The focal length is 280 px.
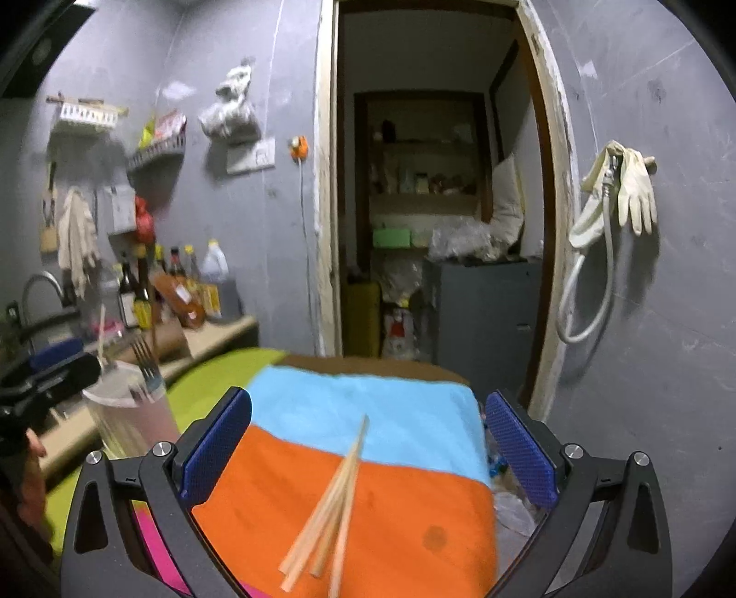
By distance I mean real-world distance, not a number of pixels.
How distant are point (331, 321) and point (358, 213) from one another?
4.106ft

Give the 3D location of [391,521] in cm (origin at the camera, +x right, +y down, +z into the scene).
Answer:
(2.5, 20.2, 21.0)

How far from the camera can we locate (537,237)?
113.5 centimetres

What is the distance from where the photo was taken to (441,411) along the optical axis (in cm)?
36.9

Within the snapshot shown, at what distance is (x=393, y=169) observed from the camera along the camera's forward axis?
1.85 m

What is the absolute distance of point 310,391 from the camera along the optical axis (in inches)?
16.40

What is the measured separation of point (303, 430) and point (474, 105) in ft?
7.15

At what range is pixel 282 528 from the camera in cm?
19.7

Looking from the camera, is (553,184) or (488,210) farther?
(488,210)

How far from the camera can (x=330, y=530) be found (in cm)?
19.9

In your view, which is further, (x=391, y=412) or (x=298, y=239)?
(x=298, y=239)

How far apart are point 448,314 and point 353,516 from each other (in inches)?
38.12

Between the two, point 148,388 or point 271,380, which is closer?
point 148,388

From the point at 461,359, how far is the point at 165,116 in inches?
61.70

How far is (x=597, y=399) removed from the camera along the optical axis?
58.5cm

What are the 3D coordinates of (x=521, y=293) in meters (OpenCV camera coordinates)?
(0.660, -0.059, 1.065)

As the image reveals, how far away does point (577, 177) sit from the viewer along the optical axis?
581 mm
